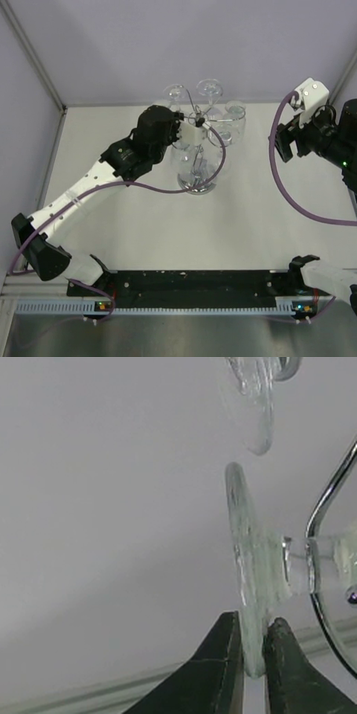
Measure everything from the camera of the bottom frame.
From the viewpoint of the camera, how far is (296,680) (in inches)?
3.68

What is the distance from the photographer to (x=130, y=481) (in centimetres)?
55.5

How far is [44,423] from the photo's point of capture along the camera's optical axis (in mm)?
504

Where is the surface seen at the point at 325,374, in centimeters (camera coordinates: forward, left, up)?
(52.6, -14.6, 16.0)

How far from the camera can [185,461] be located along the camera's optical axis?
1.815 feet

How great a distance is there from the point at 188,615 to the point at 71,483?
9.32 inches

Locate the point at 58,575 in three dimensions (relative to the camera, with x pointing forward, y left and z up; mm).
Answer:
(605, 129, -44)

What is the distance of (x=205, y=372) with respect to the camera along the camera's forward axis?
50.3 centimetres

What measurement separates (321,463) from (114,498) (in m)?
0.228

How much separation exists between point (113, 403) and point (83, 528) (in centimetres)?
13.9

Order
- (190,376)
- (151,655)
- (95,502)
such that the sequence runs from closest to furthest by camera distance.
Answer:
(190,376)
(95,502)
(151,655)

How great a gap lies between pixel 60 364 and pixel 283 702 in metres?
0.442

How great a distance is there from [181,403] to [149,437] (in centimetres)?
4.5

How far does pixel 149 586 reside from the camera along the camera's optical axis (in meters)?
0.642

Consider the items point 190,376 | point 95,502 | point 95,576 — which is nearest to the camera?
point 190,376

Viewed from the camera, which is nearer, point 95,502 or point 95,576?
point 95,502

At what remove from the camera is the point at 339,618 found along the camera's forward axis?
75.1cm

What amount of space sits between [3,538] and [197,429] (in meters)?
0.223

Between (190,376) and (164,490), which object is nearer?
(190,376)

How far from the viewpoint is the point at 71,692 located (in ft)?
2.361

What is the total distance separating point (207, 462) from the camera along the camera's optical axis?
1.833 feet

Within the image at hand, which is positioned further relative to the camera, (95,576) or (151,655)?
(151,655)

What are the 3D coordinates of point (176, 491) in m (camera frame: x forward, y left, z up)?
(0.573, 0.000, 0.046)
